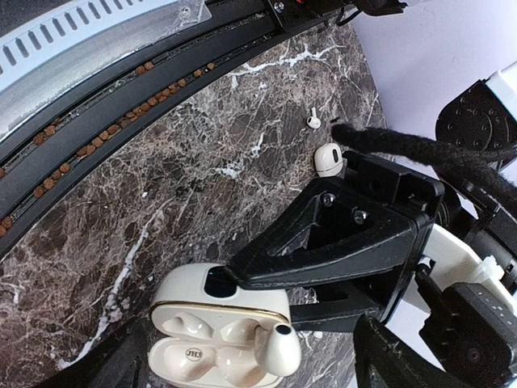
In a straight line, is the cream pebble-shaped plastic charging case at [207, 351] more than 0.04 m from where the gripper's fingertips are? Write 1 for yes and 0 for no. 0
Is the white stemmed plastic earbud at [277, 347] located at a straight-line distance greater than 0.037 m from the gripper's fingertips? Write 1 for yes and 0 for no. 0
